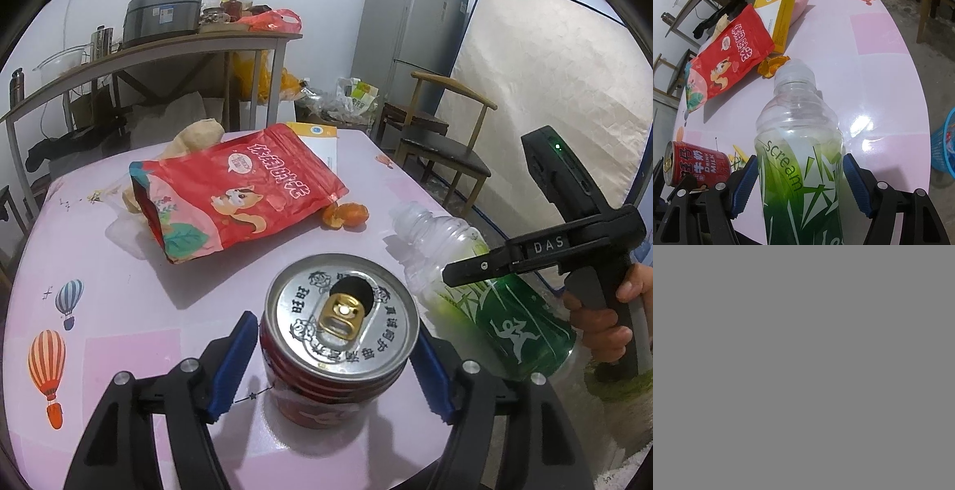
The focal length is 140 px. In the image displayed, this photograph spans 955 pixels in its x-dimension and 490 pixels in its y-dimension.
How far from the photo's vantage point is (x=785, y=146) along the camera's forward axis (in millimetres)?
89

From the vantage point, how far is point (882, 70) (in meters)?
0.14

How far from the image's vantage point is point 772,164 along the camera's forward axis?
8.8 centimetres

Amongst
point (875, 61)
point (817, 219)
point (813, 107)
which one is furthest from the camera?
point (875, 61)

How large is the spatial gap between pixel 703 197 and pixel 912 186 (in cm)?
16.5

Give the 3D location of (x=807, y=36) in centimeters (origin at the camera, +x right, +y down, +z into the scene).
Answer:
(0.5, -14.0, 20.2)

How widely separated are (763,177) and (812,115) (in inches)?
2.21

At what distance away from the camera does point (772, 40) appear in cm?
20.3

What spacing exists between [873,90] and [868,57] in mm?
46

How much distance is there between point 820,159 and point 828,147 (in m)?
0.01

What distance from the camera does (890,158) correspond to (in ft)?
0.38

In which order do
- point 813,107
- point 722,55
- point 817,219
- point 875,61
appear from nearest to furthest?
point 817,219
point 813,107
point 875,61
point 722,55

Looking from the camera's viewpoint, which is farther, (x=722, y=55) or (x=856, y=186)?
(x=722, y=55)

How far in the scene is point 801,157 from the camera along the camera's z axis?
3.38 inches

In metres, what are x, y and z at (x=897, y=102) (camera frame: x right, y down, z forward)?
(0.095, -0.020, 0.123)

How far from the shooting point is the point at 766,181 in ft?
0.29

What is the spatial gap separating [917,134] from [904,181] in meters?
0.05

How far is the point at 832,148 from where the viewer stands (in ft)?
0.32

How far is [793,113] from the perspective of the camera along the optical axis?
10.4cm

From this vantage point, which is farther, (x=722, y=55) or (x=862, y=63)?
(x=722, y=55)

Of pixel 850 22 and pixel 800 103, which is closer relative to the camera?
pixel 800 103

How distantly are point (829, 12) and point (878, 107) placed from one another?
0.19 m

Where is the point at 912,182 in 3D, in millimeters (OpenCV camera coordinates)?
(101, 56, 96)
